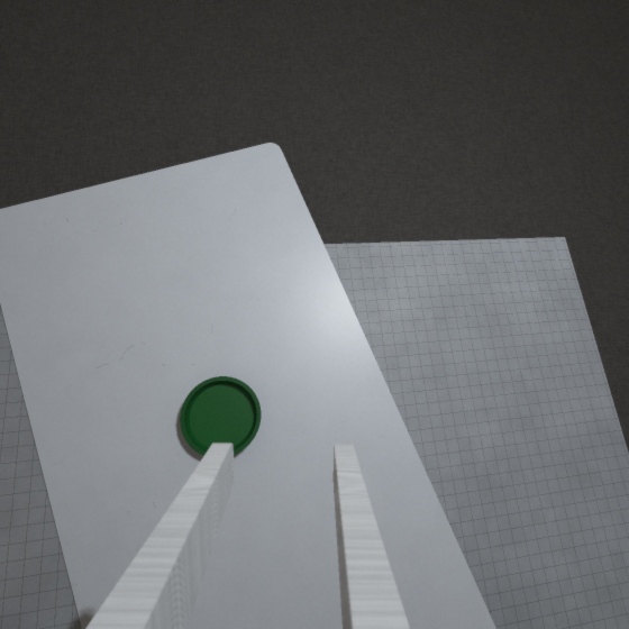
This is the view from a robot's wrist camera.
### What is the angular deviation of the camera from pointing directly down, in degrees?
~18 degrees

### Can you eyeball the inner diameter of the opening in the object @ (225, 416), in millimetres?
~64 millimeters

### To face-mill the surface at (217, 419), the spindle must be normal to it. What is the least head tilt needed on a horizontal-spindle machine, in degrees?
~90 degrees

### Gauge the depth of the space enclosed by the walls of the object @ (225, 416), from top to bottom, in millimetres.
~9 millimeters

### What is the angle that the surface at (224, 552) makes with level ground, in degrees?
~0 degrees

